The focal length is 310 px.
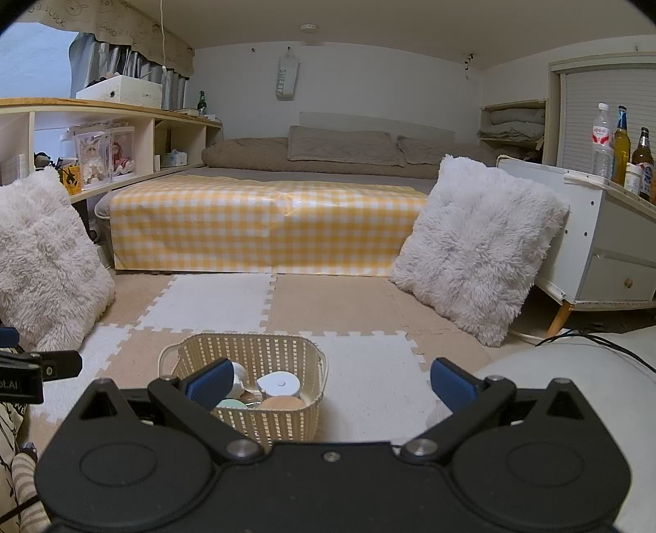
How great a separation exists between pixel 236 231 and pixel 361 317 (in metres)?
0.390

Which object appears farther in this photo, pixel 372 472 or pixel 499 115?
pixel 499 115

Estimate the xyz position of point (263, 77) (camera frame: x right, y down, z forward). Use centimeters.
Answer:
(-50.8, -146.3, 175.5)

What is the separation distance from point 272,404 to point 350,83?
2179mm

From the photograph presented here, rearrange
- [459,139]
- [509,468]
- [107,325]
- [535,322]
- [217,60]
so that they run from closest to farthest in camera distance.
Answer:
[509,468], [107,325], [535,322], [217,60], [459,139]

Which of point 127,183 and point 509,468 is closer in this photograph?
point 509,468

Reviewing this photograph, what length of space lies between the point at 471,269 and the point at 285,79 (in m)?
1.884

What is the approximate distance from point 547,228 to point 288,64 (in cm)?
197.3

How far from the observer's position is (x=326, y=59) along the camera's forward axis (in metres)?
1.738

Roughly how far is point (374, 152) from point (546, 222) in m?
1.523

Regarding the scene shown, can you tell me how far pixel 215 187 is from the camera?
2.600 feet

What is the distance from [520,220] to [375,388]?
1.391 ft

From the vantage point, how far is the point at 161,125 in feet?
4.145

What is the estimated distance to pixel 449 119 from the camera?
6.507 ft

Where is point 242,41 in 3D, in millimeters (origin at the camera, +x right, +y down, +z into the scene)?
(-656, -1719, 1575)

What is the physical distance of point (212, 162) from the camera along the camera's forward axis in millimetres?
1669

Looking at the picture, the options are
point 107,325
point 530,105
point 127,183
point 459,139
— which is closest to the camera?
point 107,325

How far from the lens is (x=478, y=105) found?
6.294ft

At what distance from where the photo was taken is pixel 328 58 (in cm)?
173.4

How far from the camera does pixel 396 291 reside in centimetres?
77.0

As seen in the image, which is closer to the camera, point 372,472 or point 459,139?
point 372,472

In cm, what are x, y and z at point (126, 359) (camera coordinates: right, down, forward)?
(-38.0, 13.7, 45.2)

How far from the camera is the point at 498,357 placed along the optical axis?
20.67 inches
